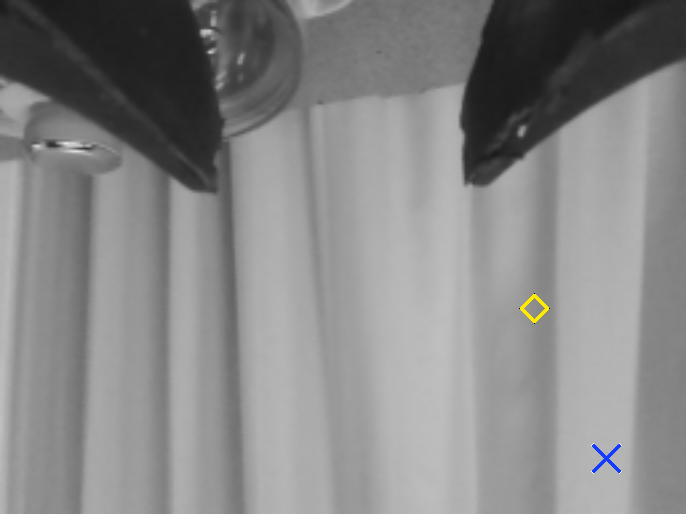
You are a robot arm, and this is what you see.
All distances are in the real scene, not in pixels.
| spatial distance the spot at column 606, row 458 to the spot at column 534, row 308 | 16.7 cm |
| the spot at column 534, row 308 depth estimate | 59.8 cm |
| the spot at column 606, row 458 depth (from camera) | 54.5 cm |
